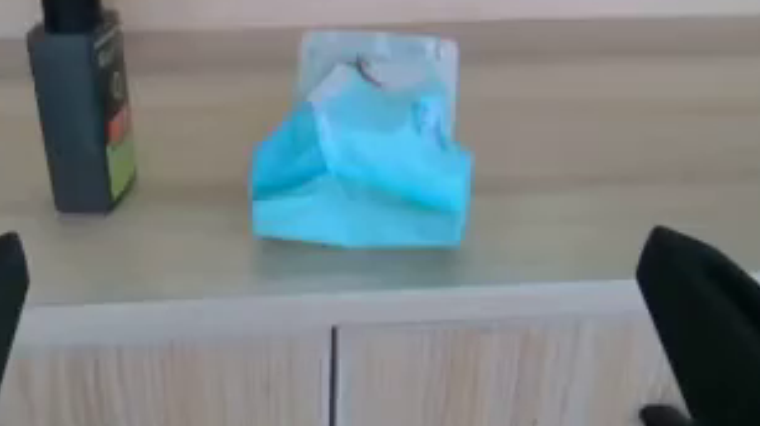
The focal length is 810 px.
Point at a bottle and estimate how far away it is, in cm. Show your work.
Position in the image: (75, 38)
Opposite edges: (34, 83), (125, 74)
Size in the image = √((125 - 34)² + (83 - 74)²) = 91 px
Real size ≈ 4.9 cm
Depth = focal length · real size / size in the image = 810 · 4.9 / 91 = 43.6 cm
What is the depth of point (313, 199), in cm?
39.0
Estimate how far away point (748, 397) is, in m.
0.094
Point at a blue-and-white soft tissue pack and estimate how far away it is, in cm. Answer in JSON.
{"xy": [362, 164], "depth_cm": 37.2}
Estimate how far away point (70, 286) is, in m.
0.383
